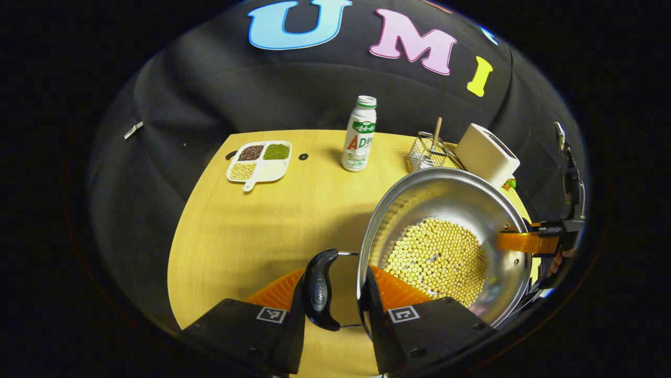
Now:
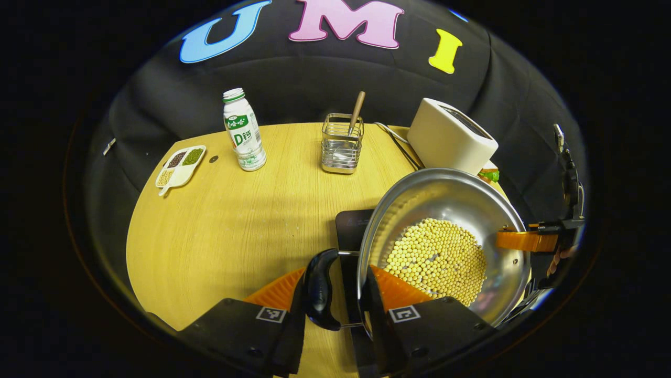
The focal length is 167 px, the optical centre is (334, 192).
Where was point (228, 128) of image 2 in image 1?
[357, 131]
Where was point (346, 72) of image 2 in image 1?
[410, 91]
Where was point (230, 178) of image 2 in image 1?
[337, 176]
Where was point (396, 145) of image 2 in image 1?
[449, 158]
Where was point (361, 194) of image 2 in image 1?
hidden
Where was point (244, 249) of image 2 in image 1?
hidden
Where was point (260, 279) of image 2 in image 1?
hidden
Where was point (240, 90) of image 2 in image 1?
[373, 100]
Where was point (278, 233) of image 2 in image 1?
hidden
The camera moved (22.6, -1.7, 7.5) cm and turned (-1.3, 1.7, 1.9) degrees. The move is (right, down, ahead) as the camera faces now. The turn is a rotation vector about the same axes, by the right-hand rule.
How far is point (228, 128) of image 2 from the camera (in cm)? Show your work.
Match in image 1: (357, 131)
Lens distortion: too large to triangulate
Depth by eye ≈ 24.2 cm
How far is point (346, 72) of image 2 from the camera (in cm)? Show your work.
Match in image 1: (410, 91)
Lens distortion: too large to triangulate
Depth by eye ≈ 42.0 cm
